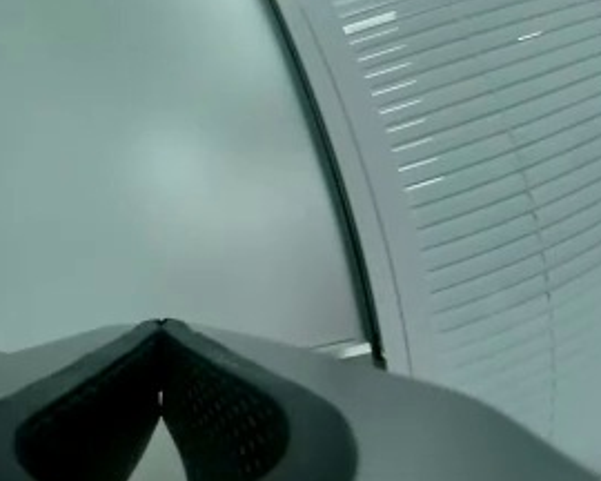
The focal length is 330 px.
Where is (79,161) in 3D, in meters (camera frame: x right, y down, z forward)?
(-0.290, -0.097, 0.372)

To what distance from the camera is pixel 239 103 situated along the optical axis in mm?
373

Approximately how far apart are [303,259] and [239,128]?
16.7cm

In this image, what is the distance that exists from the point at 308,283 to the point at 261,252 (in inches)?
2.44

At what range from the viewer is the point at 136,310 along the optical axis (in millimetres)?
394

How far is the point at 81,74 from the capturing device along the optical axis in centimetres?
35.9

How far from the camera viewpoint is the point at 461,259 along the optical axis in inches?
14.93

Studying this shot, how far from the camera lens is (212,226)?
0.386m

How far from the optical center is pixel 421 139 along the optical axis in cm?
36.6

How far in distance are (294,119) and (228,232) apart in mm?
152

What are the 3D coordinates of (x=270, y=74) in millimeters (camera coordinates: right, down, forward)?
(-26, -193, 371)

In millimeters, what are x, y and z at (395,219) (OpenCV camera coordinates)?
(96, -19, 361)

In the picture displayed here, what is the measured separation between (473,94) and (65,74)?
53.5 cm

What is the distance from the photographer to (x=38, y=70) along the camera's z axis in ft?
1.165

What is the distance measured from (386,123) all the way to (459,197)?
110 millimetres

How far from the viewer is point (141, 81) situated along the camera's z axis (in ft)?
1.195

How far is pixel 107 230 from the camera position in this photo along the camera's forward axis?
38.3 centimetres

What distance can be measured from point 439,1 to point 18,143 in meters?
0.615
